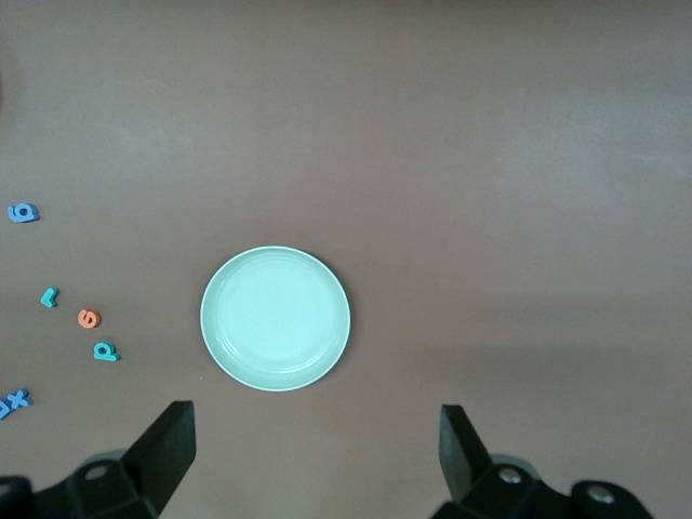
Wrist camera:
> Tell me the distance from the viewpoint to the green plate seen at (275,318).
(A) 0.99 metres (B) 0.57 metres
B
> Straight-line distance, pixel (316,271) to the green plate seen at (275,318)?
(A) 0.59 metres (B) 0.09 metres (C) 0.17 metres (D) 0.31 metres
B
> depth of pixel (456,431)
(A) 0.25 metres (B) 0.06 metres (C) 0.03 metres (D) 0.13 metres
D
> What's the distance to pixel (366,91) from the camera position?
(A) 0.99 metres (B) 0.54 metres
B
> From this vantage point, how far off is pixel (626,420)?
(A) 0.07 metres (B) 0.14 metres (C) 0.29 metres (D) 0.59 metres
D
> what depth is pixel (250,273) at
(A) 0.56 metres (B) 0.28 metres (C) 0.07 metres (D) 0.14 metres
A
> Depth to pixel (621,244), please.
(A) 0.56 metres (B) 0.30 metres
A
